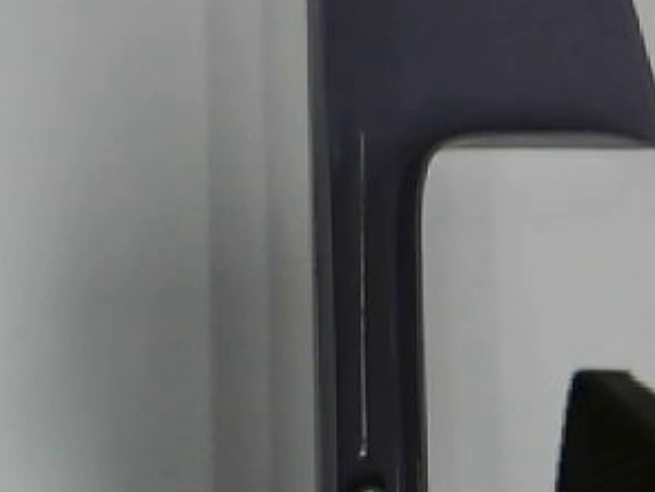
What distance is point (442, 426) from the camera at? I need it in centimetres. approximately 34.3 cm
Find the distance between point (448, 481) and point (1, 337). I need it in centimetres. approximately 14.0 cm
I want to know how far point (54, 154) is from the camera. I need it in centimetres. approximately 32.7 cm
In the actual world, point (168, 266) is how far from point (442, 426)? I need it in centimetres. approximately 9.6 cm
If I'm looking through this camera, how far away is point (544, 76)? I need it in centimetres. approximately 36.2 cm
